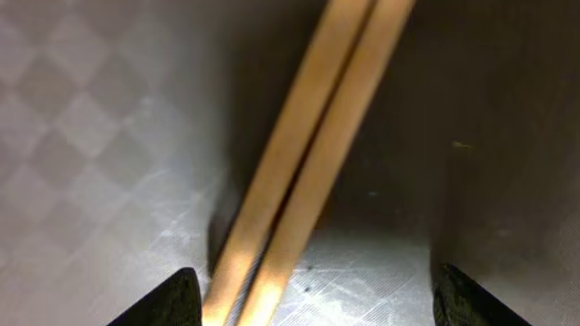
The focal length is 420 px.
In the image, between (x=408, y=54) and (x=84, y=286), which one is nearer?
(x=408, y=54)

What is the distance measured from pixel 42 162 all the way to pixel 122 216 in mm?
24

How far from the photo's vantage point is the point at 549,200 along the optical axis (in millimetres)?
91

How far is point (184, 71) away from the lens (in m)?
0.095

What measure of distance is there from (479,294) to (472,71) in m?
0.045

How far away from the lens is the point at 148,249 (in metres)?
0.108

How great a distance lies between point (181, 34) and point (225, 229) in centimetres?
4.7

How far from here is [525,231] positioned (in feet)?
0.308

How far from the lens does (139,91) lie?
3.84 inches

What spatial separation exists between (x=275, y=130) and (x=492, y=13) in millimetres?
52

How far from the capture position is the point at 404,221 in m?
0.097

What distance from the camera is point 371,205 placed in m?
0.097

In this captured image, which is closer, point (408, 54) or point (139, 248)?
point (408, 54)

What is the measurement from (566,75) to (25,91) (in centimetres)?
12.3

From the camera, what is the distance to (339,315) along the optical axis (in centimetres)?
10.6

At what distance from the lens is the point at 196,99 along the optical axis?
96 mm

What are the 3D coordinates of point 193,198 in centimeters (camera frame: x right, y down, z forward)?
(-2.3, 0.8, 10.3)

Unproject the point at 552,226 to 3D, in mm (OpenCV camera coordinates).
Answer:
(60, 15, 93)

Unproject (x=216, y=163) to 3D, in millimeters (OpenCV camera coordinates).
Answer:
(-17, 0, 100)

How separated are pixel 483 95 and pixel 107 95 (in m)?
0.085
